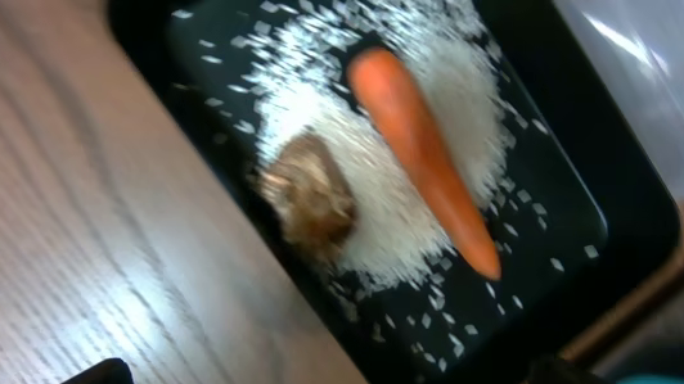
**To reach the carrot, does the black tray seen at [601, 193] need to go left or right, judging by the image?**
Left

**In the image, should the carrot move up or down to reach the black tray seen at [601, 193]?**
Down

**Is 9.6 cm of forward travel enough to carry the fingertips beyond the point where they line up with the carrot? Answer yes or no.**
No

